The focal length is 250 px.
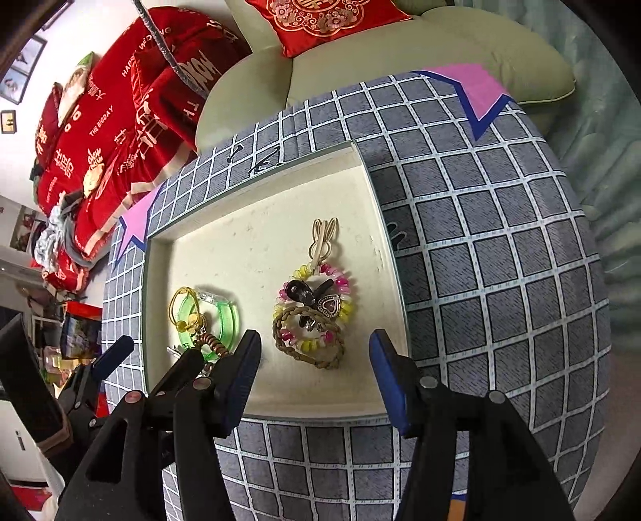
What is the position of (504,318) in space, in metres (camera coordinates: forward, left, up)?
(0.140, -0.141, -0.033)

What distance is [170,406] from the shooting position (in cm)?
6.6

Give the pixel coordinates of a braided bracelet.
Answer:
(309, 355)

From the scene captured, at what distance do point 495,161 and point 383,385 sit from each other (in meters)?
0.217

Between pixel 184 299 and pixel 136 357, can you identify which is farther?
pixel 136 357

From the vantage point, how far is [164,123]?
21.48 inches

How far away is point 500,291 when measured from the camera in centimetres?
14.6

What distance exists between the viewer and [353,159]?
0.201 metres

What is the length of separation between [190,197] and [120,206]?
0.924 m

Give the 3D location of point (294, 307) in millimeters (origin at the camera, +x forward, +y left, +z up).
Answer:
(194, 16, -27)

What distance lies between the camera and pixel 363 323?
18.0 centimetres

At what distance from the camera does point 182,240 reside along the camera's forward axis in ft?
0.946

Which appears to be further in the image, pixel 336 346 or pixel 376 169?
pixel 376 169

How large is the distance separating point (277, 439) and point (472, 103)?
1.292 feet

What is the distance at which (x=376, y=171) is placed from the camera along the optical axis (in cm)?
20.5

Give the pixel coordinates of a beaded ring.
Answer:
(315, 309)

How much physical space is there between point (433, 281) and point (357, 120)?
18.5 centimetres

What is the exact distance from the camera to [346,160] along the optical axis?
0.203 meters

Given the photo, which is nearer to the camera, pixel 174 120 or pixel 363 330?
pixel 363 330
